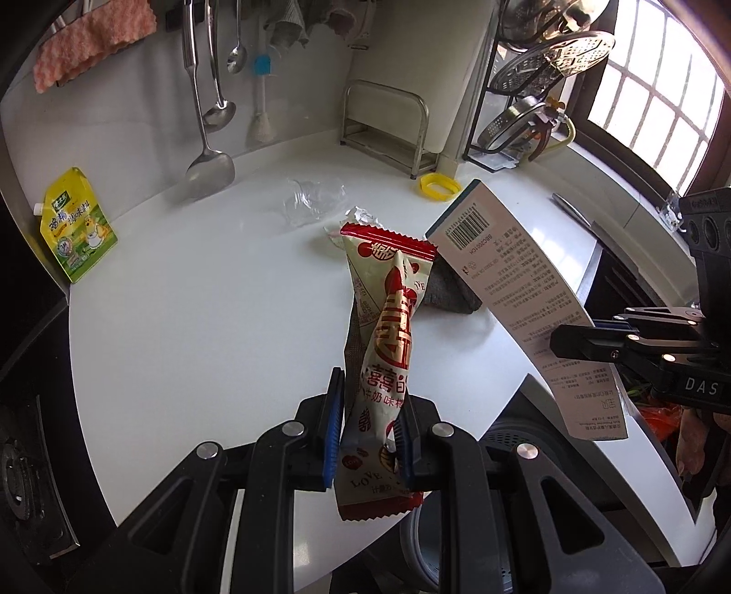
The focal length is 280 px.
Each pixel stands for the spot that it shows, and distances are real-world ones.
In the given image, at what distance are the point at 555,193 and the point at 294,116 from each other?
629mm

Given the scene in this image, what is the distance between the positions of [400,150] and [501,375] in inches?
19.17

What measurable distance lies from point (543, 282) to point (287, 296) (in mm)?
262

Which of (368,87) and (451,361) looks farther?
(368,87)

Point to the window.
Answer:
(657, 96)

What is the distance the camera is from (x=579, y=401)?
0.493 ft

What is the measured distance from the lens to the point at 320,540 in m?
0.173

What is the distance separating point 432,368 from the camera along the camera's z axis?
0.915 feet

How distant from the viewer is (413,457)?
75mm

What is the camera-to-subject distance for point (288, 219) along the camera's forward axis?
0.396 metres

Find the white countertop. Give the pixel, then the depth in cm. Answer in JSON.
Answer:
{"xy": [192, 293], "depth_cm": 30.4}

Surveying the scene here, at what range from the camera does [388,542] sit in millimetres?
198

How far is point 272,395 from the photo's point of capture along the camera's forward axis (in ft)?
0.813

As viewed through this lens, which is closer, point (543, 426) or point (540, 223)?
point (543, 426)

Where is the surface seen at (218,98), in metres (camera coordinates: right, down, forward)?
(-0.221, -0.311, 0.291)

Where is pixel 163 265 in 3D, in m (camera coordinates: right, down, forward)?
(-0.293, -0.058, 0.326)

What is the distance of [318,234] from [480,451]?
0.357 m

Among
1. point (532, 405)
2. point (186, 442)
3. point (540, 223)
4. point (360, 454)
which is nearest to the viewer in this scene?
point (360, 454)

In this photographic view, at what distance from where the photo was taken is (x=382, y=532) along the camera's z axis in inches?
7.17
